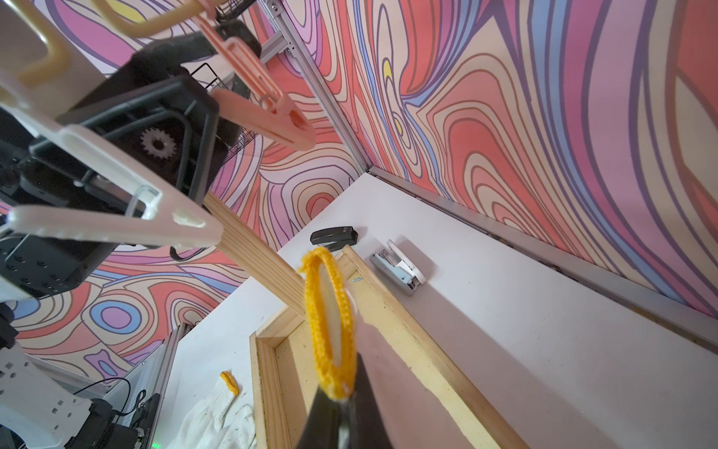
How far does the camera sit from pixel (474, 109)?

Roughly 12.3 in from the viewpoint.

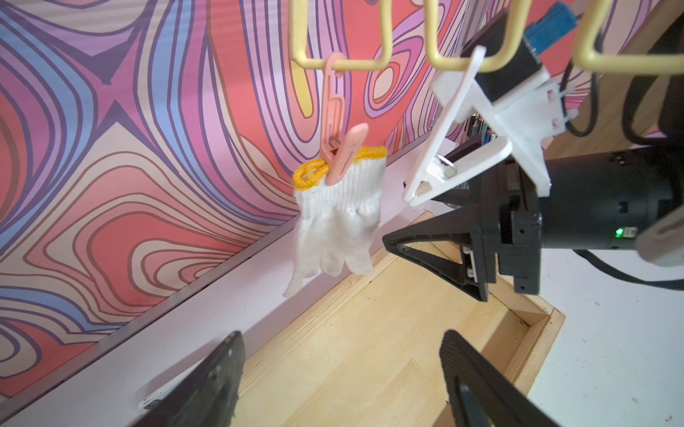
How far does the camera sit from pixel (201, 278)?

Roughly 16.7 in from the viewpoint.

